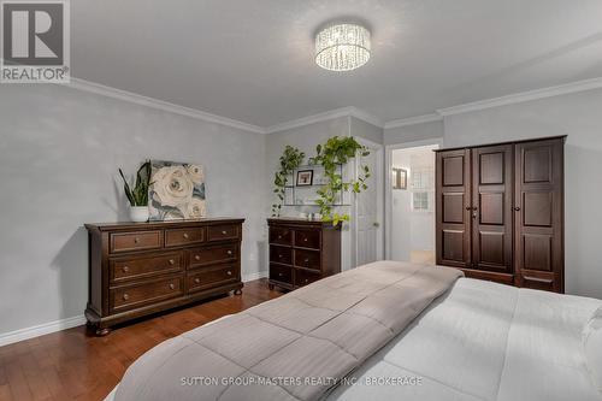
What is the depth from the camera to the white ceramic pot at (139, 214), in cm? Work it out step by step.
Edges: (129, 214), (149, 214)
Actual size across the line of sight ≈ 21.2 cm
Size in the image = 149 − 129 = 20 px
Focal length ≈ 290 px
Distance = focal length × actual size / size in the image = 290 × 21.2 / 20 = 307.4 cm
